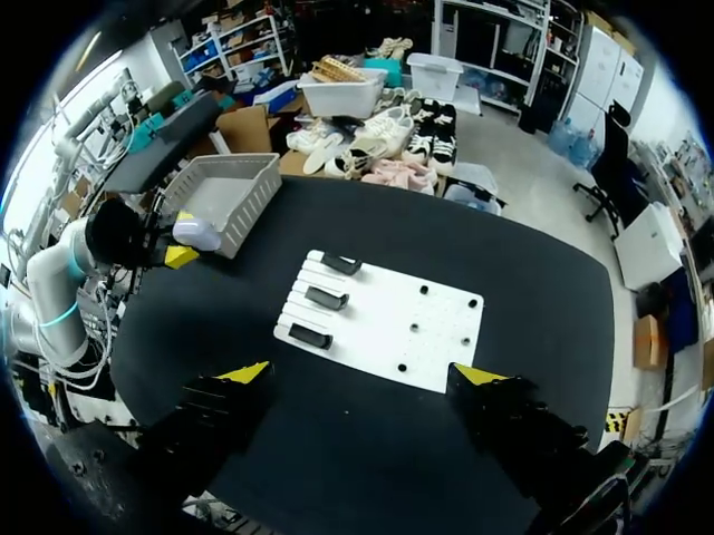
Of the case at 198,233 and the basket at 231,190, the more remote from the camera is the basket.
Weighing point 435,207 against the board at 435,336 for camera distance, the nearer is the board at 435,336.
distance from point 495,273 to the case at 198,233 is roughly 42.9 cm
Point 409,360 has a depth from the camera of 31.1 cm.
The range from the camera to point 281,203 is 46.7 cm.
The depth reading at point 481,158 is 157.2 cm.
